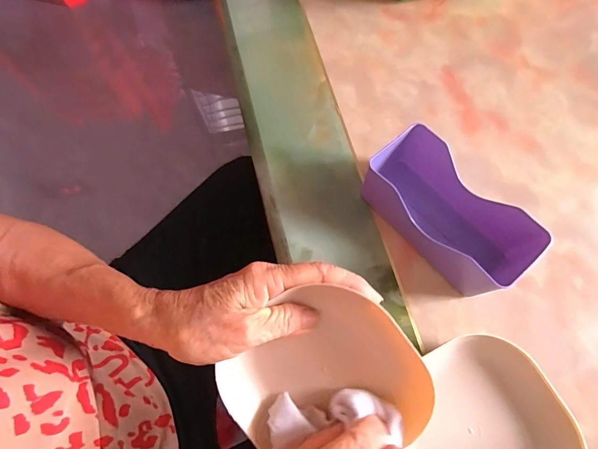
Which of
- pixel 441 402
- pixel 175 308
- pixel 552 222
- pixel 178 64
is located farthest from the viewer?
pixel 178 64

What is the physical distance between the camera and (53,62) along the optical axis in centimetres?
128.3

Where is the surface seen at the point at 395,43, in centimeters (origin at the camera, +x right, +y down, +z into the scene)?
(11.5, -21.5, 43.8)

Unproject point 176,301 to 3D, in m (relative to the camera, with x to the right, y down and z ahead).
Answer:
(-0.076, 0.047, 0.228)

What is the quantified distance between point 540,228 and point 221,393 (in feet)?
0.90

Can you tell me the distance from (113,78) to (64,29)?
18.6 cm

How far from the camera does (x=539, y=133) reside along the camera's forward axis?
39.5cm

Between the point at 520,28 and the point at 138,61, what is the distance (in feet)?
3.76

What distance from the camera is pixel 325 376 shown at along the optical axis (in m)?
0.27

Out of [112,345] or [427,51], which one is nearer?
[112,345]

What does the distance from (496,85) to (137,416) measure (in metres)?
0.50

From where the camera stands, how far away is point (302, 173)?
14.55 inches

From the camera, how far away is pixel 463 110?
402mm

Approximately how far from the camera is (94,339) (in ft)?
1.23

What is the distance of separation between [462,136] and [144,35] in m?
1.11

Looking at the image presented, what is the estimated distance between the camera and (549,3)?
1.520 ft

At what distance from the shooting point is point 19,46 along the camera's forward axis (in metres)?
1.27

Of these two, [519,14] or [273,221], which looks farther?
[519,14]

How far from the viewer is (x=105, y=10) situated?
111.1 centimetres

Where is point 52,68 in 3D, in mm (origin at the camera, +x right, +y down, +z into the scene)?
(-875, -554, 1308)

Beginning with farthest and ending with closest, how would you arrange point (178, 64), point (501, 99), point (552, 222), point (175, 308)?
point (178, 64), point (501, 99), point (552, 222), point (175, 308)

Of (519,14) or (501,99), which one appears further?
(519,14)

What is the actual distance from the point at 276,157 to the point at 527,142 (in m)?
0.27
